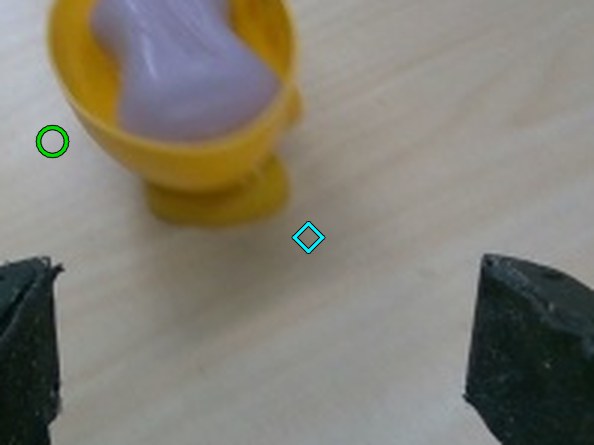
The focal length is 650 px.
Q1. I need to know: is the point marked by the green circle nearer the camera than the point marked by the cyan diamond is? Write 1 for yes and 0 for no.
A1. 0

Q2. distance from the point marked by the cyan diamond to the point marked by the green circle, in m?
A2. 0.12

